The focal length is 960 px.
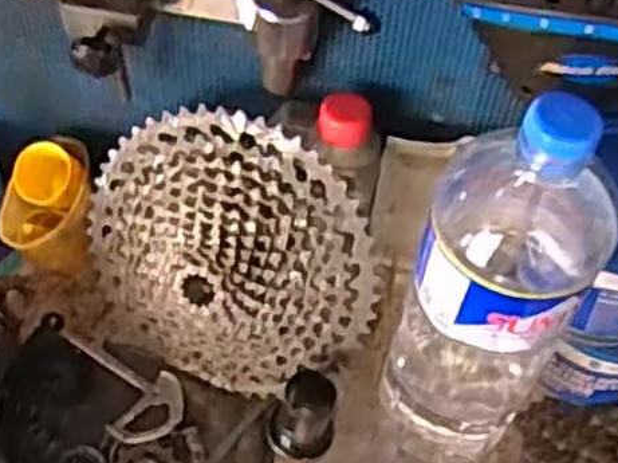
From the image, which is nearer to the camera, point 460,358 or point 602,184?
point 602,184

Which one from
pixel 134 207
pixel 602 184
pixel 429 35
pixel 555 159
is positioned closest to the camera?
pixel 555 159

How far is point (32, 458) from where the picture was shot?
0.61 m

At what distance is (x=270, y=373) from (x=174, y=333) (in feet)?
0.23

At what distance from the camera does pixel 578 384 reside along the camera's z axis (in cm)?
64.1

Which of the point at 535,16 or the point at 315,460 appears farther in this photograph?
the point at 315,460

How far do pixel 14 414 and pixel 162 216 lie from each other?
167 millimetres

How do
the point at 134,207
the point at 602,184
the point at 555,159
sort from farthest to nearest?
the point at 134,207 → the point at 602,184 → the point at 555,159

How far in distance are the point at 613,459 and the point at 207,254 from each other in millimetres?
304

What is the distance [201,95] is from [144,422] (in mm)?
219

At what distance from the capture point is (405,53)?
56.5cm

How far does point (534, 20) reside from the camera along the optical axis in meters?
0.47

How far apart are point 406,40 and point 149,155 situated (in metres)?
0.17

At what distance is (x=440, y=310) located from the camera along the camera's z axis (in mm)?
486

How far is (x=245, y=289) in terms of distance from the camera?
58.4 cm

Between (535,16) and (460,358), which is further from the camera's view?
(460,358)

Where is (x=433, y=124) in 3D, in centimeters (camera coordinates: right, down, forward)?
(7.7, -6.6, 60.6)

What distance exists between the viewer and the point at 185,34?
0.58 metres

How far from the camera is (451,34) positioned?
1.812 ft

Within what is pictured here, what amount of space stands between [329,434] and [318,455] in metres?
0.02

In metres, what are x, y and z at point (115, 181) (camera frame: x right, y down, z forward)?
(-0.124, -0.032, 0.618)

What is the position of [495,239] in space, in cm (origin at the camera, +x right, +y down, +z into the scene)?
(8.7, 0.4, 45.2)

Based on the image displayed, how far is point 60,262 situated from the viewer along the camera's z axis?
649 millimetres
